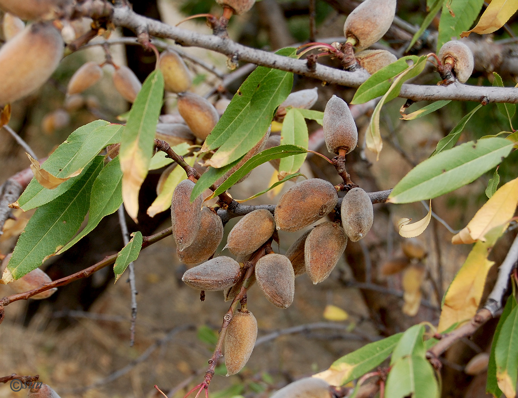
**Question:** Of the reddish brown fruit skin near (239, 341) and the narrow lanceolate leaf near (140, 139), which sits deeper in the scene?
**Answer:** the reddish brown fruit skin

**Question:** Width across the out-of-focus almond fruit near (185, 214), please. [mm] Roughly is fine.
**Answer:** 16 mm

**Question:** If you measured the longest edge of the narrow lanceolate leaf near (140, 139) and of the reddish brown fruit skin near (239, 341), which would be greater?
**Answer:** the narrow lanceolate leaf

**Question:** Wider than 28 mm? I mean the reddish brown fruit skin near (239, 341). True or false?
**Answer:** false

